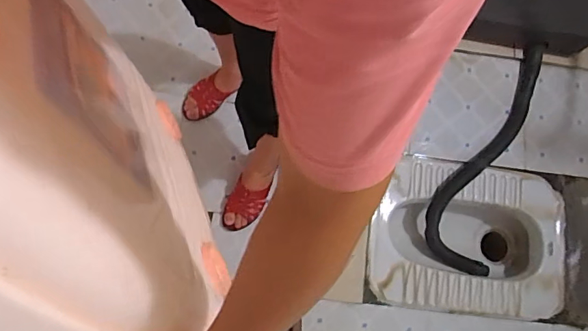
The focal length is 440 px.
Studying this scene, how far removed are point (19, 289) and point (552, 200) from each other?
1112 millimetres

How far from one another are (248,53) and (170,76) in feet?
1.441

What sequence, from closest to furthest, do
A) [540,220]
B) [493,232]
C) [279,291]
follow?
[279,291] → [540,220] → [493,232]

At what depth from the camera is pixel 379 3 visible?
0.509 feet

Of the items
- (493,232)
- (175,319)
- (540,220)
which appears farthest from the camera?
(493,232)

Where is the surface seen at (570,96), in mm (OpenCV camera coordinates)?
(760, -191, 1216)

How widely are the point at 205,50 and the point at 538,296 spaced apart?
1075 mm

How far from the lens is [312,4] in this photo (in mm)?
167

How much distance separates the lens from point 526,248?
3.701ft

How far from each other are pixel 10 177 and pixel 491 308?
3.502 feet

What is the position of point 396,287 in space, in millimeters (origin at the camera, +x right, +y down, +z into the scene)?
(238, 282, 1023)

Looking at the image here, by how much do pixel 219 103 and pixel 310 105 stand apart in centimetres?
98.1

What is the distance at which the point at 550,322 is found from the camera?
103.3cm

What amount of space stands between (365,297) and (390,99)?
2.877 ft

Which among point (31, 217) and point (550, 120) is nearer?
point (31, 217)

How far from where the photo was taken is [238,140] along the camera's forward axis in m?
1.185

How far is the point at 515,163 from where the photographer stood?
1.101 metres

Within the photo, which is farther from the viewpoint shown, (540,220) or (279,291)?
(540,220)

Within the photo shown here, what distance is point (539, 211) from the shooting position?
107.3cm

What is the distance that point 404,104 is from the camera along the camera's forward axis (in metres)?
0.202

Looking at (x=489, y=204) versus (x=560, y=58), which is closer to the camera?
(x=489, y=204)

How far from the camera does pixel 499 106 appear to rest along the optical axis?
1.175 meters

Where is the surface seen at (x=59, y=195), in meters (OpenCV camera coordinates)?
(-0.133, 0.017, 0.251)
